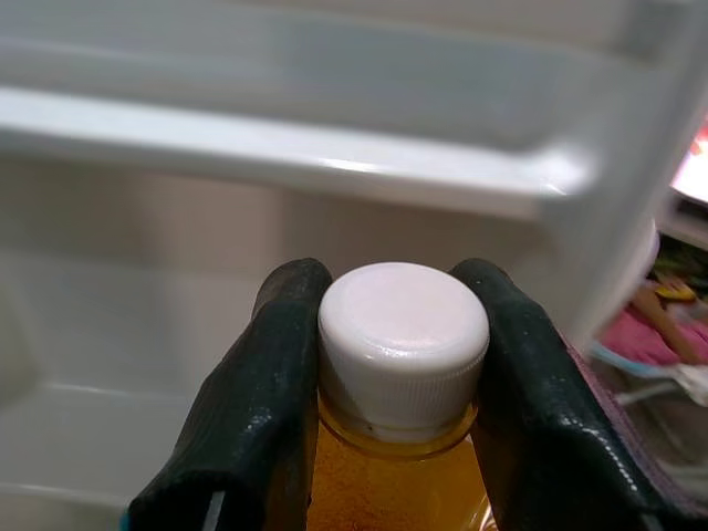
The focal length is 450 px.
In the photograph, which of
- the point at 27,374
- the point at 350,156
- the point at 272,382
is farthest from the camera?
the point at 27,374

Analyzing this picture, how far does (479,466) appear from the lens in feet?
0.246

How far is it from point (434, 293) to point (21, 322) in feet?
0.912

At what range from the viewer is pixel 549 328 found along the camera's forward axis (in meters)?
0.068

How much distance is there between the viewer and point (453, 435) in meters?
0.073

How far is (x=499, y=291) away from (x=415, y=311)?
18 millimetres

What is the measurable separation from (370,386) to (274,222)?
0.153 m

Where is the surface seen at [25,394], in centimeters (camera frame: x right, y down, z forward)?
(-20.2, 8.3, 28.0)

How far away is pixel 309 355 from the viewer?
65mm

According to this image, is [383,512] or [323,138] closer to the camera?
[383,512]

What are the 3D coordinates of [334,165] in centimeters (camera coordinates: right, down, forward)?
(-0.5, -2.9, 13.6)

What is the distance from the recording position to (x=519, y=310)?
0.236 ft

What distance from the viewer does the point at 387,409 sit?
67 mm

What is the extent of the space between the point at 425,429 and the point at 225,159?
0.105 m

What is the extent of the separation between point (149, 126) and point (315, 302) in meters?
0.105

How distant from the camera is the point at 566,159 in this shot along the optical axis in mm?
143

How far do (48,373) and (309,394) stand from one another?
0.959 feet

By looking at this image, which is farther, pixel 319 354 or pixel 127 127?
pixel 127 127

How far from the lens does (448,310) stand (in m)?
0.072

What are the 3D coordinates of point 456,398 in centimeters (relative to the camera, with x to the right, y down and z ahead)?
(1.6, 2.1, 6.8)

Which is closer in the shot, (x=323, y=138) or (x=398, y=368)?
(x=398, y=368)

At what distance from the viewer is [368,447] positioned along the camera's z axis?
2.83 inches

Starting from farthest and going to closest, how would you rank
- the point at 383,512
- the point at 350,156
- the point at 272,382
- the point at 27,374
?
1. the point at 27,374
2. the point at 350,156
3. the point at 383,512
4. the point at 272,382
